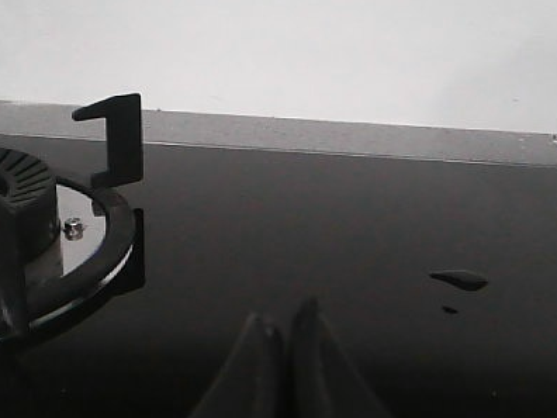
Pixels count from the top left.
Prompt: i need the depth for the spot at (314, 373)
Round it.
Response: approx. 9 cm

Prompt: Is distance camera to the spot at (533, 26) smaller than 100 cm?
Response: yes

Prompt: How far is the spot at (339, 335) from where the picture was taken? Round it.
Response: approx. 29 cm

